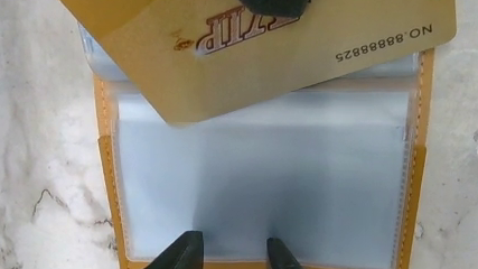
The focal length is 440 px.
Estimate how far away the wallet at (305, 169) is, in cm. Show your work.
Real size ≈ 10.6 cm
Edge pixels: (101, 157), (420, 177)
Apparent size = √((420 − 101)² + (177 − 157)²) = 320 px
Distance = focal length × real size / apparent size = 440 × 10.6 / 320 = 14.6 cm
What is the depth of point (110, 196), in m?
0.156
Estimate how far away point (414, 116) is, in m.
0.129
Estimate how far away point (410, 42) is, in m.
0.112
